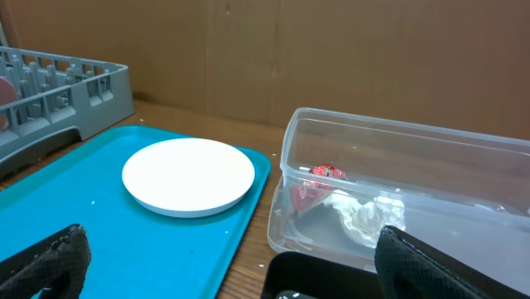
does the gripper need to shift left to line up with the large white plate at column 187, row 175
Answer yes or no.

yes

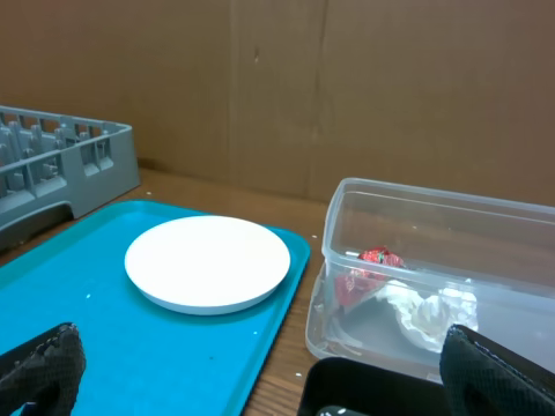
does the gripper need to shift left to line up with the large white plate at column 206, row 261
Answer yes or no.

yes

